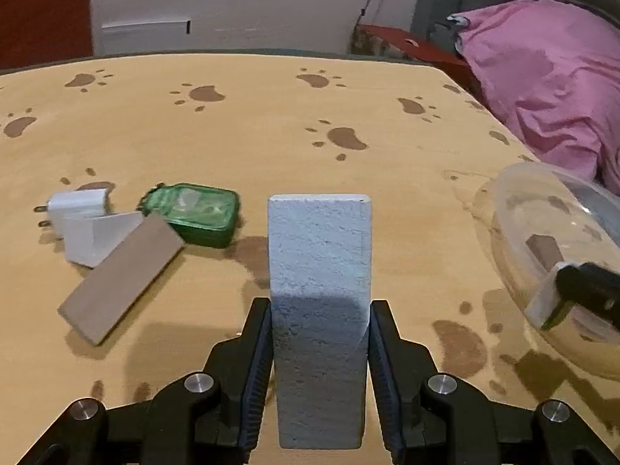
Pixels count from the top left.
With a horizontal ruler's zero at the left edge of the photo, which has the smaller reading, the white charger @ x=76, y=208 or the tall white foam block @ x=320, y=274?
the white charger
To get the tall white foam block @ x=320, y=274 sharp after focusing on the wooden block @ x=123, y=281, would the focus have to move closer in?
yes
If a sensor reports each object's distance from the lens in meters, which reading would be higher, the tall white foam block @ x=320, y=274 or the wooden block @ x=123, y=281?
the wooden block
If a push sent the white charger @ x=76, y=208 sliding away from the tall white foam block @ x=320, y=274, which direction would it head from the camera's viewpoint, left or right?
left
